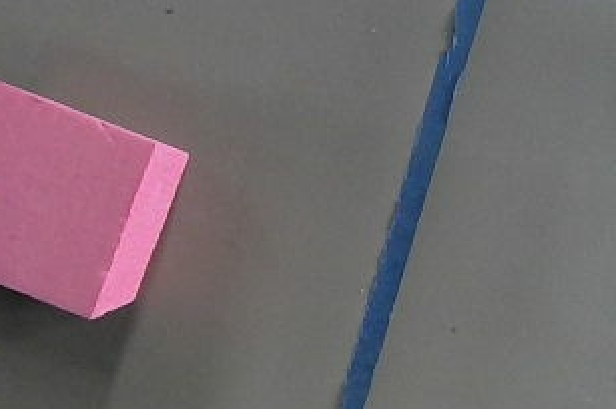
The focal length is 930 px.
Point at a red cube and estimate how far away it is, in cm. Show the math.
Position in the image: (49, 193)
Edges: (16, 290), (85, 112)
Span in pixels = √((85 - 16)² + (290 - 112)²) = 191 px
True span ≈ 5.8 cm
Depth = focal length · true span / span in pixels = 930 · 5.8 / 191 = 28.2 cm
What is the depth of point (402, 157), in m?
0.355
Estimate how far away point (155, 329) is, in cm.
35.6
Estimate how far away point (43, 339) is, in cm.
35.6
